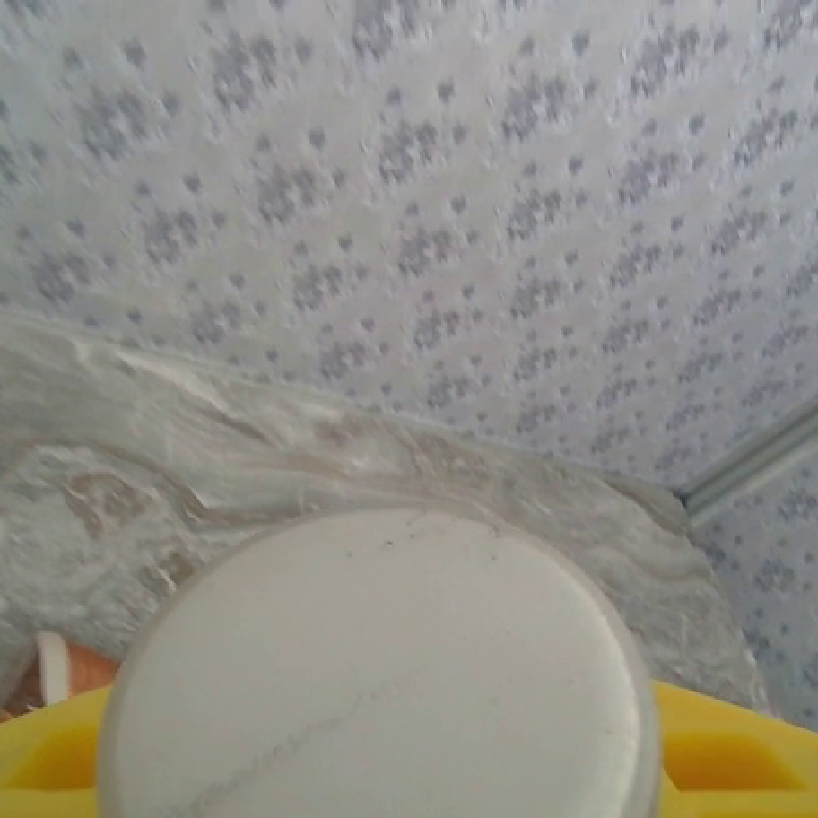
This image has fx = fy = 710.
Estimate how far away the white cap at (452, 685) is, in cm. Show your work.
Real size ≈ 4.6 cm
Opposite edges: (115, 685), (648, 685)
Size in the image = 648 - 115 = 533 px
Depth = focal length · real size / size in the image = 710 · 4.6 / 533 = 6.1 cm
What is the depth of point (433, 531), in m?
0.071
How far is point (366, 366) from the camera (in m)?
0.633
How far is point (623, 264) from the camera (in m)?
0.586
